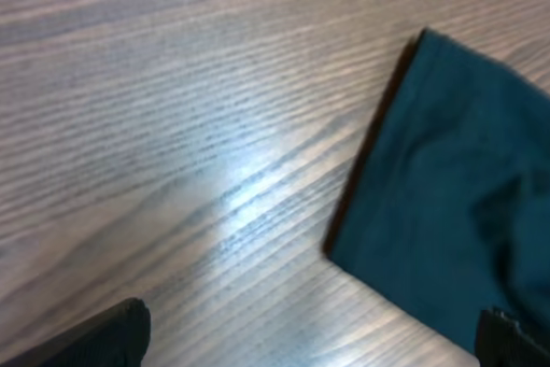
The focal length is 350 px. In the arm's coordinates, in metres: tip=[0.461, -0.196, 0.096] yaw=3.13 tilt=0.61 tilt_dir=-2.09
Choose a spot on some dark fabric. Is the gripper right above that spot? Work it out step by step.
Dark fabric: at (502, 216)
Going straight down, the gripper lands at: (253, 269)
Error right in the picture ≈ 0.169 m
Error up in the picture ≈ 0.030 m
Picture right, in the arm's axes = (cos(yaw), sin(yaw)) = (cos(3.13), sin(3.13)) = (-1.000, 0.012)
Picture up, in the arm's axes = (-sin(yaw), cos(yaw)) = (-0.012, -1.000)
Move = error right × picture right + error up × picture up = 0.169 × (-1.000, 0.012) + 0.030 × (-0.012, -1.000) = (-0.169, -0.028) m
Target = tip + move = (0.461, -0.196) + (-0.169, -0.028) = (0.292, -0.224) m
Distance to move = √((-0.169)² + (-0.028)²) = 0.171 m
Lined up (within 0.02 m)? 0.171 ≥ 0.02, so no
